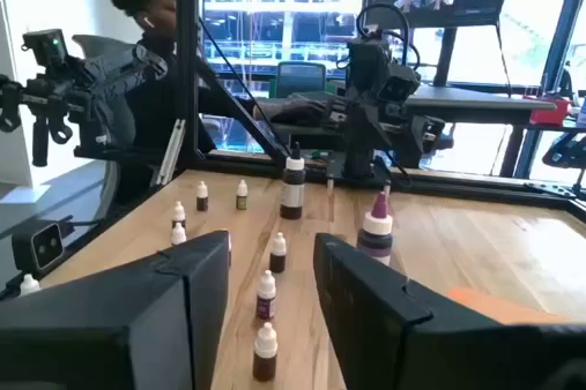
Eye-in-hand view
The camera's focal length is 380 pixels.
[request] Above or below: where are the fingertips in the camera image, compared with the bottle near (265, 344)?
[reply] Above
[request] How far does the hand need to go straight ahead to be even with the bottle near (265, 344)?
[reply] Approx. 13.4 cm
